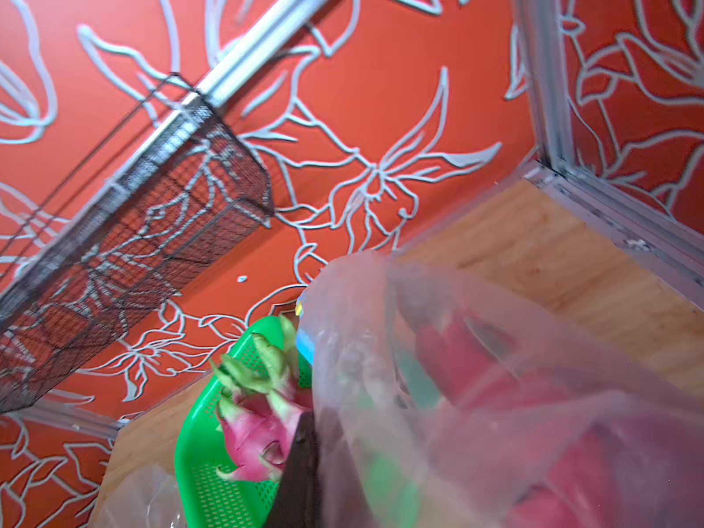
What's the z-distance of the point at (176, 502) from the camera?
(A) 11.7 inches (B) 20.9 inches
B

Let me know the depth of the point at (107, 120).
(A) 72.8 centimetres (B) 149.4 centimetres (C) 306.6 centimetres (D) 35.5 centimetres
D

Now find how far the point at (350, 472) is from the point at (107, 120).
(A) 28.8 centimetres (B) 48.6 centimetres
B

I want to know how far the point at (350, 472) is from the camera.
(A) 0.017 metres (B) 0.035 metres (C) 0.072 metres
C

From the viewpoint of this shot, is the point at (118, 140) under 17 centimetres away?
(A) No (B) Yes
A

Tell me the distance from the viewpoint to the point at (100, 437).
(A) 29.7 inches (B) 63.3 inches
A

